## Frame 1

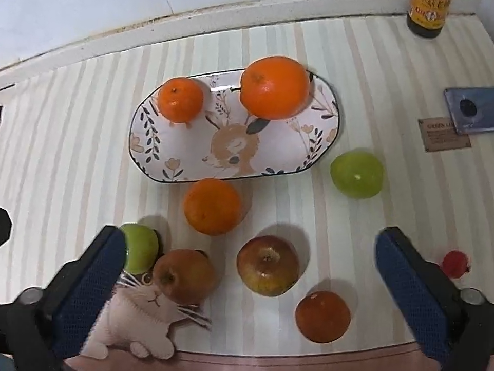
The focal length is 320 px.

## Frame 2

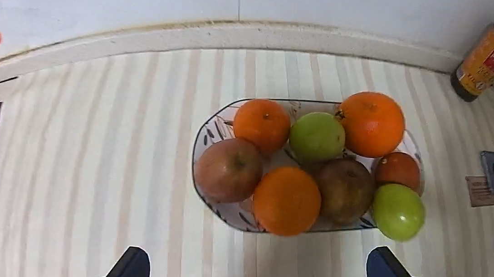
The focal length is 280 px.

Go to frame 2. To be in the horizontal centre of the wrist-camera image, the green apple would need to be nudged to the left.
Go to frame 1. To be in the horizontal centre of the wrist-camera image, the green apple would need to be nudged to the right.
